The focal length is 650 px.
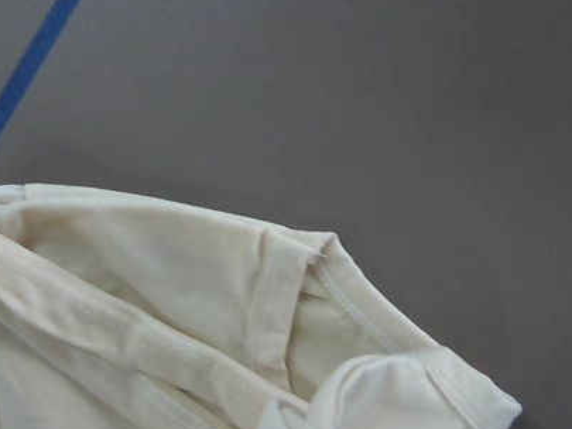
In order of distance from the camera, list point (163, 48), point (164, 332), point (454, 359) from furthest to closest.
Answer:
point (163, 48) > point (164, 332) > point (454, 359)

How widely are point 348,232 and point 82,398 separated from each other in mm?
120

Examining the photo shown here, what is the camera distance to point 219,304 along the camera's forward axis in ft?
0.800

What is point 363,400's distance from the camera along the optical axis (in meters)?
0.193

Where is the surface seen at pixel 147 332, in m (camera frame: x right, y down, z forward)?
(-0.051, 0.043, 0.242)

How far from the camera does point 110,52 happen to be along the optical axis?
0.266 m

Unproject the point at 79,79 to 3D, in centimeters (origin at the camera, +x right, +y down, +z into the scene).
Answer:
(-8.6, -5.6, 26.7)

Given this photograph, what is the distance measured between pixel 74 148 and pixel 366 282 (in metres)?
0.131

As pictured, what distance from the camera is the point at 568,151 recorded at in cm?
25.5

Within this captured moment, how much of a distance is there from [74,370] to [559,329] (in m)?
0.185

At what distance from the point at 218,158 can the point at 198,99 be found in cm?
2.6

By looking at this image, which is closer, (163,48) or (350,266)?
(350,266)

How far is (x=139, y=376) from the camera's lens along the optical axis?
246mm

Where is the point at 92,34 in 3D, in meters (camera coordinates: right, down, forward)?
(-0.081, -0.076, 0.267)

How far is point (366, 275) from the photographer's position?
0.262m

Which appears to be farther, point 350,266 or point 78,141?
point 78,141

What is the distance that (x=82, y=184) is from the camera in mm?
268

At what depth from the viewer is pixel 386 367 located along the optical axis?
200 mm

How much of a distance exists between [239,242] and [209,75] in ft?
0.243

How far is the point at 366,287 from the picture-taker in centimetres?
23.7

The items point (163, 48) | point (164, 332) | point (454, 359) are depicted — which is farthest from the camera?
point (163, 48)

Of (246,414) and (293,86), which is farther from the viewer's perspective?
(293,86)

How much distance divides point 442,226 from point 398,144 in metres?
0.036
